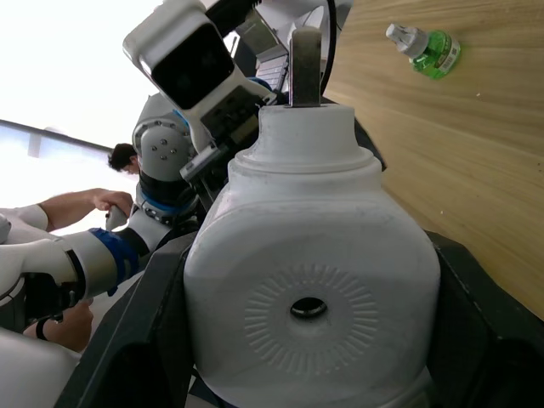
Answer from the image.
* **the point at (439, 14) depth (from camera):** 40 cm
* **the point at (334, 143) distance to camera:** 7 cm
* **the point at (331, 124) camera depth:** 7 cm
* **camera range to the point at (357, 286):** 7 cm
* **measured depth of the point at (325, 150):** 7 cm
* **greater camera distance (the point at (178, 32), the point at (29, 252)):** The point at (29, 252)
